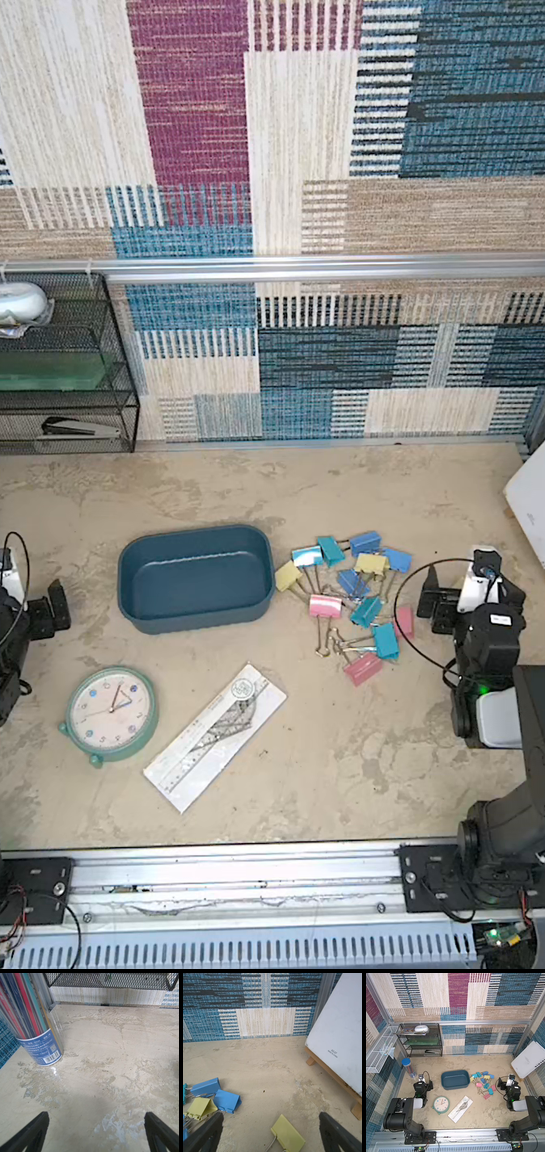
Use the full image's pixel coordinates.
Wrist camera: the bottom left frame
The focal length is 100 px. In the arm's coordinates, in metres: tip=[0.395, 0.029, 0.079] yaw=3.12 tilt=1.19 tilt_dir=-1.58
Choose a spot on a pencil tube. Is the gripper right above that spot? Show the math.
Pencil tube: pixel (33, 1019)
Spot straight below the gripper: (101, 1129)
Gap right in the picture: about -0.102 m
Gap up in the picture: about 0.122 m
Picture right, in the arm's axes = (cos(yaw), sin(yaw)) = (cos(3.12), sin(3.12)) = (-1.000, 0.022)
Picture up, in the arm's axes = (-sin(yaw), cos(yaw)) = (-0.022, -1.000)
Move = gap right * picture right + gap up * picture up = -0.102 * (-1.000, 0.022) + 0.122 * (-0.022, -1.000) = (0.099, -0.124) m
Goal = tip + move = (0.395, 0.029) + (0.099, -0.124) = (0.494, -0.095) m
Length of the move = sqrt(0.099^2 + (-0.124)^2) = 0.159 m
Lined up (within 0.02 m)? 0.159 >= 0.02, so no
